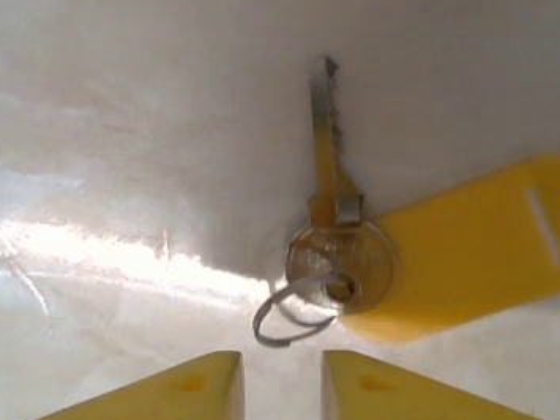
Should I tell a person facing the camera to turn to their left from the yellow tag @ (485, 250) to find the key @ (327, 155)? no
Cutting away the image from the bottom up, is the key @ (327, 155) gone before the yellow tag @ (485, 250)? no
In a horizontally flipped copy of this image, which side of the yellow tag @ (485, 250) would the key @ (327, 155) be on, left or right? right
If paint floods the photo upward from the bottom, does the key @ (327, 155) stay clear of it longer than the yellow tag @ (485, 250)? yes
